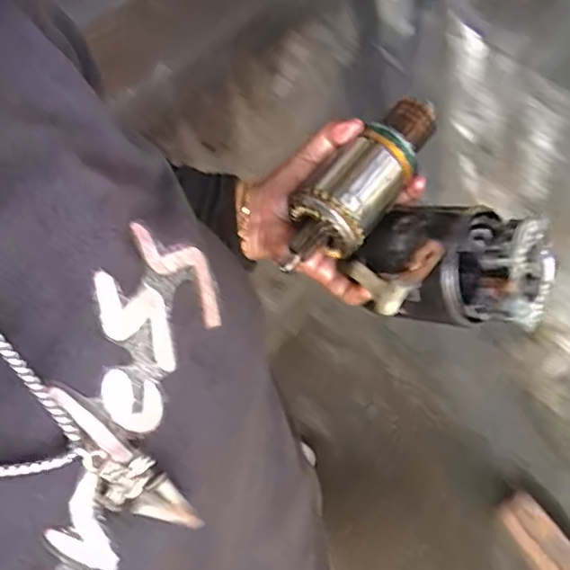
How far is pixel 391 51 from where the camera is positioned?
1115 mm

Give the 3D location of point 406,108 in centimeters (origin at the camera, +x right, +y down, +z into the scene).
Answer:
(9.3, -13.4, 45.7)

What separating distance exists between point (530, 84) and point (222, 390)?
0.664m

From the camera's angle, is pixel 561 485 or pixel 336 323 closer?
pixel 561 485

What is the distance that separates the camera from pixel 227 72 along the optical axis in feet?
3.380

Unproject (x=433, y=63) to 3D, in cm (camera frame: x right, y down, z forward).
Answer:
(25.3, -37.6, 101.9)

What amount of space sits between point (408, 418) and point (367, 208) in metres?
0.987

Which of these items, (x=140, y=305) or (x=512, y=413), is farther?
(x=512, y=413)

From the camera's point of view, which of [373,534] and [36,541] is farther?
[373,534]

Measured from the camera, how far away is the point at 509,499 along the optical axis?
1143 millimetres

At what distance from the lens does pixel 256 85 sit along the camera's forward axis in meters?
1.075

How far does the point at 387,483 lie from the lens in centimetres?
128.1

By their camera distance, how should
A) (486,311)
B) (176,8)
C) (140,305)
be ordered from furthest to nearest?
(176,8), (486,311), (140,305)

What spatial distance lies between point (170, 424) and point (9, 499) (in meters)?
0.056

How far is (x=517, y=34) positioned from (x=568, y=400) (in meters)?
0.693

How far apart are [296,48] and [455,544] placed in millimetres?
981

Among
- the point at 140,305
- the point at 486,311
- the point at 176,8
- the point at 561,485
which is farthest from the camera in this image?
the point at 561,485

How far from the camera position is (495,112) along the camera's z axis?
0.880 meters

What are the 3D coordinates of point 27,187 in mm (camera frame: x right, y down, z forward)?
(-80, -30, 187)

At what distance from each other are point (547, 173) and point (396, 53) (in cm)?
45.0

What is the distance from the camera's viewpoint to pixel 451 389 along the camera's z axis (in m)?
1.298

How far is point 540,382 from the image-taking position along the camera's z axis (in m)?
1.158

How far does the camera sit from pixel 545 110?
731mm
